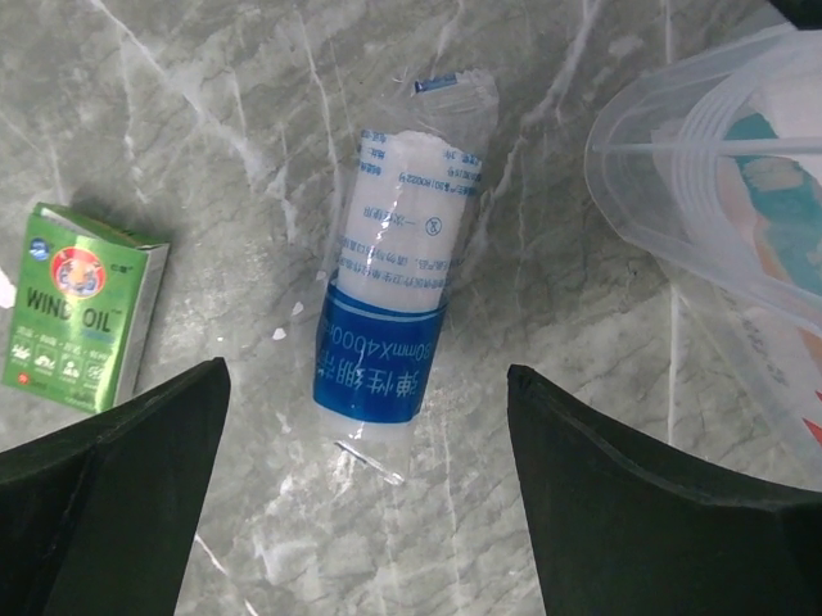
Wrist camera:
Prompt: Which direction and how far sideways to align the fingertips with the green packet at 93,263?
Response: Left: 0.077 m.

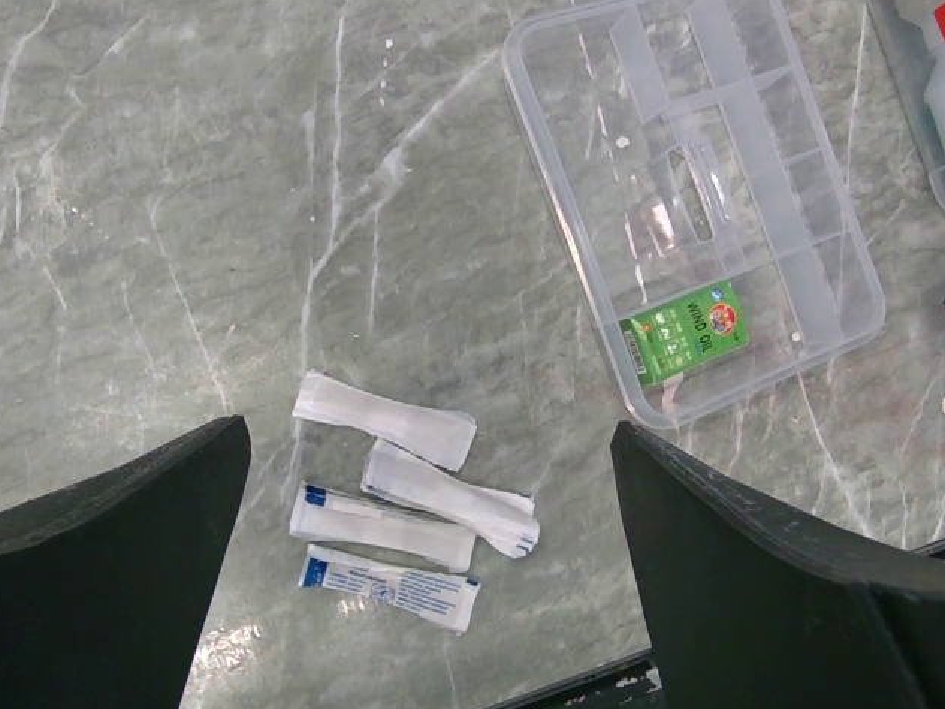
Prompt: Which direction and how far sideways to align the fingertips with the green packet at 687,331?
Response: Right: 0.118 m.

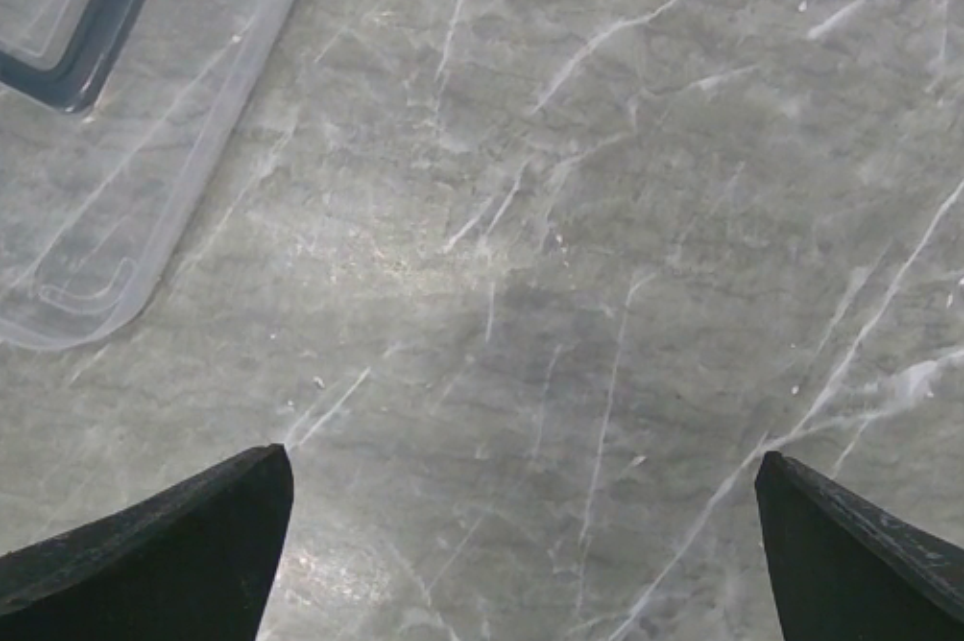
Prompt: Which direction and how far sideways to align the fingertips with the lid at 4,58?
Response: Left: 0.175 m.

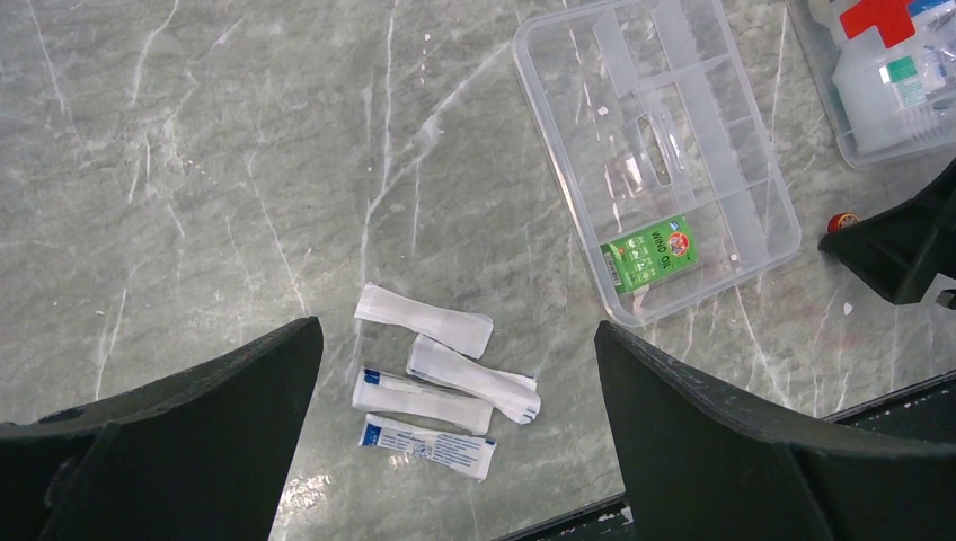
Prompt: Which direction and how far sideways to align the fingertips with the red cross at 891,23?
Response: Right: 0.276 m.

